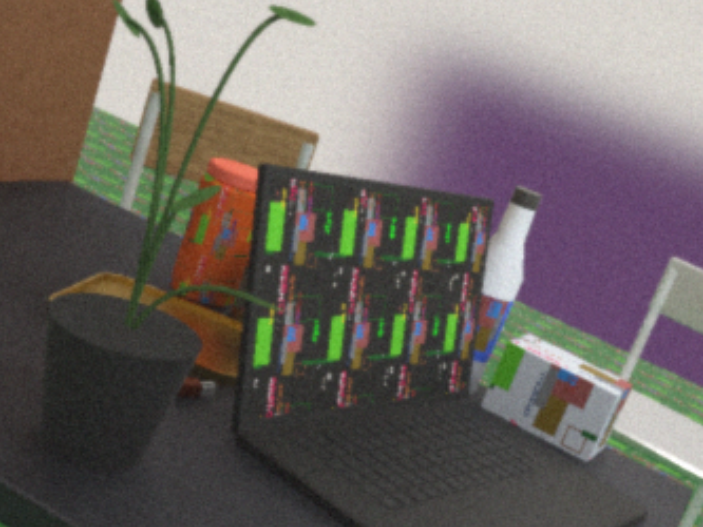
[INFO] the box @ (556, 397) depth (from camera): 41.9 in
[INFO] foreground pick, the laptop @ (397, 386) vs the point at (222, 289): the point at (222, 289)
[INFO] camera-to-jar @ (218, 235) distance: 42.7 in
